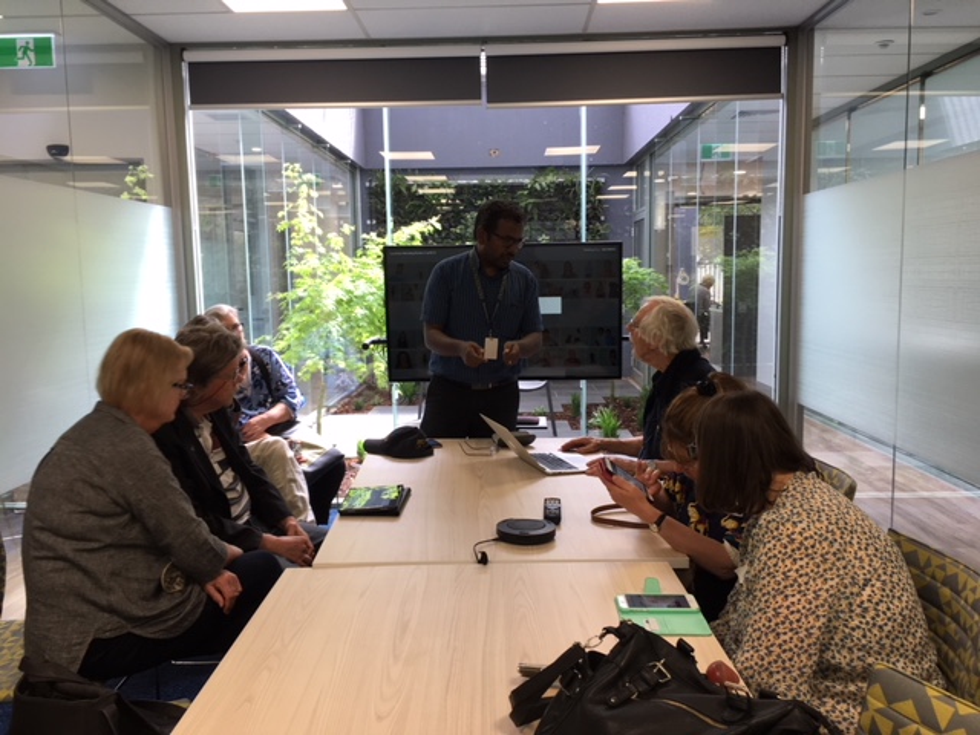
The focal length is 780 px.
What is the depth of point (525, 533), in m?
2.207
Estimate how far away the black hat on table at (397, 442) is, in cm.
328.3
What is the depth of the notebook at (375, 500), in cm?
254.3
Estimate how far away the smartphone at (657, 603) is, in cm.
176.3
